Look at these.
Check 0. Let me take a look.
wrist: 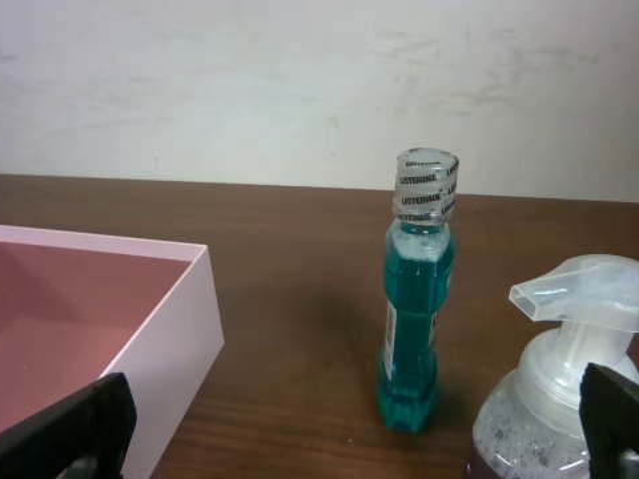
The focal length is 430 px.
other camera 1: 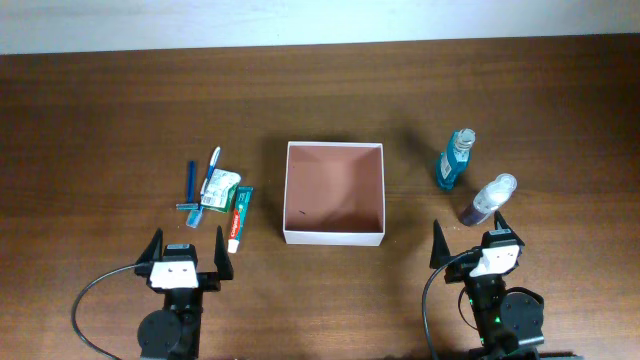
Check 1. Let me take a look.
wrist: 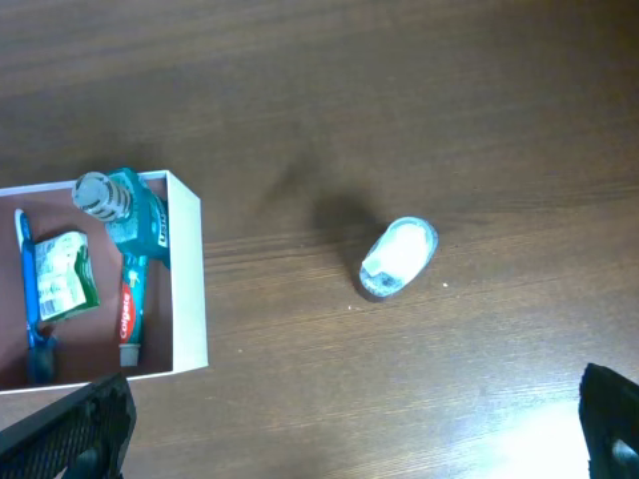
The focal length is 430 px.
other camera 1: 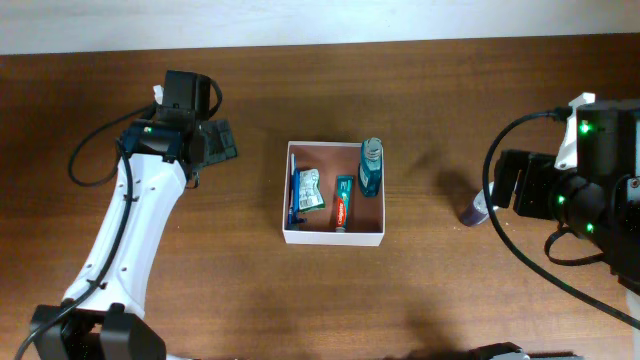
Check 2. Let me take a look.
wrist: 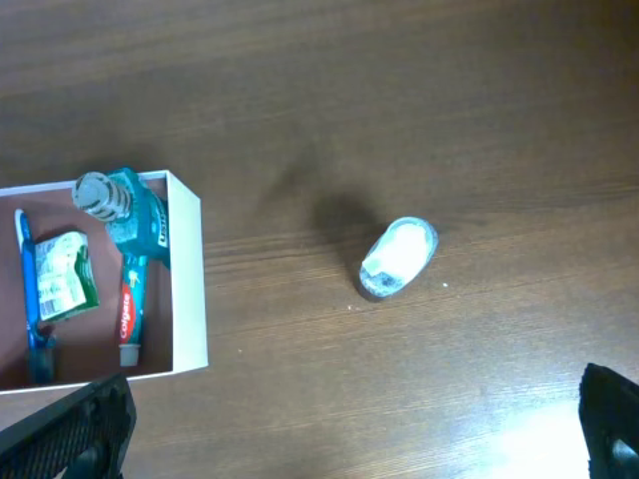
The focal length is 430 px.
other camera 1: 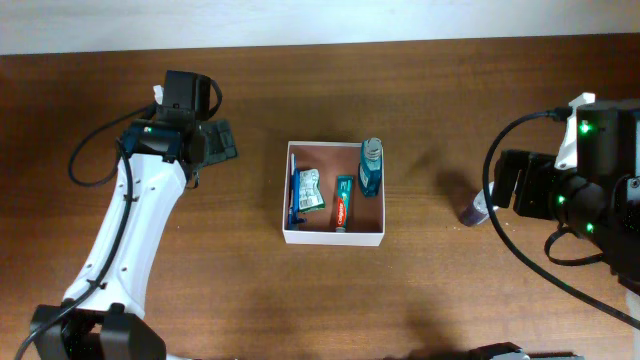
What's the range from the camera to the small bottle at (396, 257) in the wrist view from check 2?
32.8 cm
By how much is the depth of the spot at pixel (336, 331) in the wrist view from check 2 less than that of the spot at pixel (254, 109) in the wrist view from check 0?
11.6 cm
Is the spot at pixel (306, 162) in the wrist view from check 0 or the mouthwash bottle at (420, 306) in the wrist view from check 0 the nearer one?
the mouthwash bottle at (420, 306) in the wrist view from check 0
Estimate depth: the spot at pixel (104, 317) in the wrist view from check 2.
48.9 cm
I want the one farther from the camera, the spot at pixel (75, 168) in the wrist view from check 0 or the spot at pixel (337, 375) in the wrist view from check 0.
the spot at pixel (75, 168) in the wrist view from check 0
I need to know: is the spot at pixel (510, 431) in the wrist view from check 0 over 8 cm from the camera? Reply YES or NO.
YES
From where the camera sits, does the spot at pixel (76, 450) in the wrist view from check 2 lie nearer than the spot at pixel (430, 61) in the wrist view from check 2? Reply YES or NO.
YES
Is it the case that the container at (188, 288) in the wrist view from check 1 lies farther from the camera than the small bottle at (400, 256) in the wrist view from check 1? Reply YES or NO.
YES
